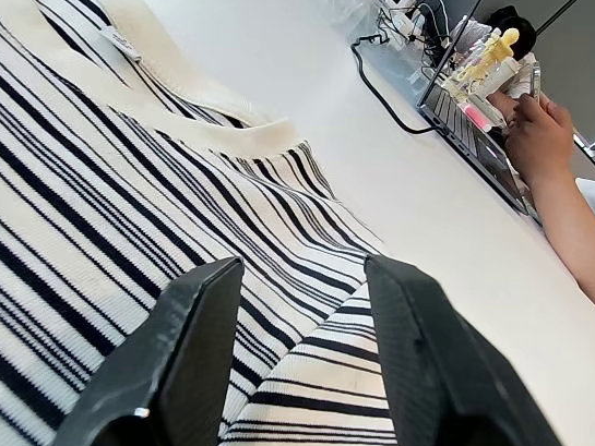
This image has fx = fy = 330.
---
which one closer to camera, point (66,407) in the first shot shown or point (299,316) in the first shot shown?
Point (66,407) in the first shot shown
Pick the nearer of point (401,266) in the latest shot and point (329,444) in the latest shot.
Point (401,266) in the latest shot
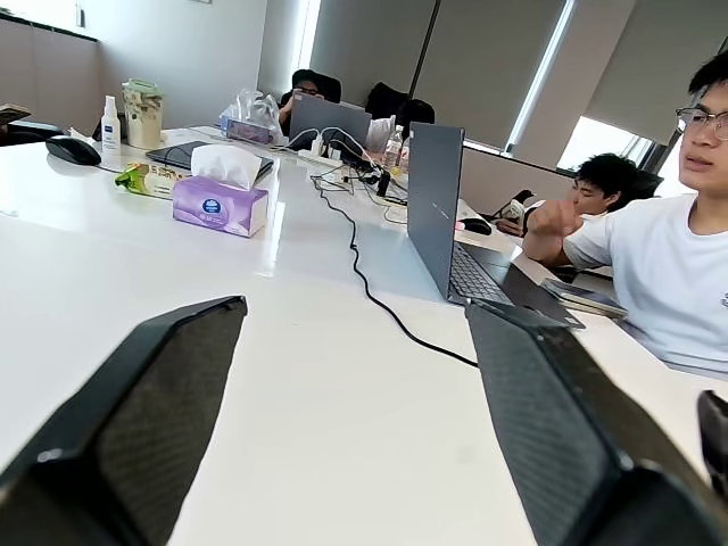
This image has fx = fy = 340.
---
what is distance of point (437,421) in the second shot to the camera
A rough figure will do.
31 cm
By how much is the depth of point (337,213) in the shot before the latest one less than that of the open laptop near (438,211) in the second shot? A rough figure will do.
33 cm
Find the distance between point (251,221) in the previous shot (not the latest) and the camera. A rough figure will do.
15 cm
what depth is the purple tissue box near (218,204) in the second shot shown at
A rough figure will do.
52 cm
